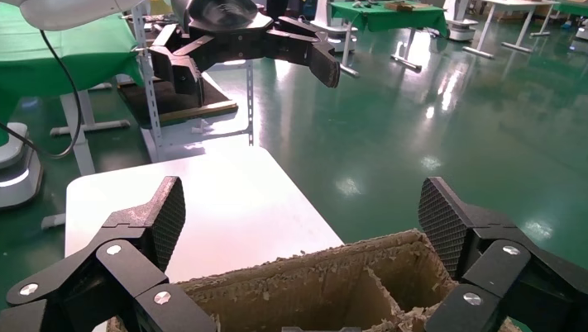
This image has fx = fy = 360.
[request] Say the depth of the white tabletop at pixel (207, 211). Give it in m. Leave out the unit.
[reply] 0.93
